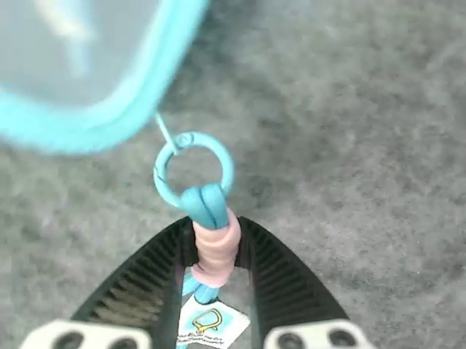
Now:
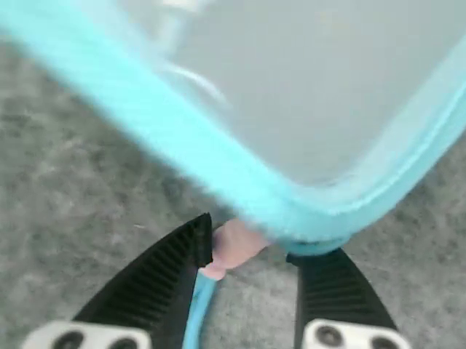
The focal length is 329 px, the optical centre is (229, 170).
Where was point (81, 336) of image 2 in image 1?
on the gripper
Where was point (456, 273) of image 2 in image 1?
[326, 166]
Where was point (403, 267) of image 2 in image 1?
[274, 169]
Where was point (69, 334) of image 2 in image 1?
on the gripper
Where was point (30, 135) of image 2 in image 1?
out of view
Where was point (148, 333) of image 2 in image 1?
on the gripper
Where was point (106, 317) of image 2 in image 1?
on the gripper
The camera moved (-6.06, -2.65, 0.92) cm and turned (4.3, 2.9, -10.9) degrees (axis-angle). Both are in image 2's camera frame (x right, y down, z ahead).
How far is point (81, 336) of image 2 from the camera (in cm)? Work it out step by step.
Same point in image 1: it moves with the camera, so can't triangulate
Depth by eye ≈ 7.2 cm
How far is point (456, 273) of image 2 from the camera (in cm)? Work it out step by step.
Same point in image 1: (326, 166)
Lens distortion: small
Corrected for the turn = (326, 166) rotated by (-4.3, -2.9, 10.9) degrees = (305, 207)
Disparity in x = 305 − 456 = -151 px
Pixels from centre = 305 − 229 = 76 px
Depth = (focal length × move right − pixels from centre × move ahead) / disparity = (329 × (-6.06) − 76 × 0.92) / (-151) = (-1993.74 − 69.92) / (-151) = -2063.66 / (-151) = 13.7 cm
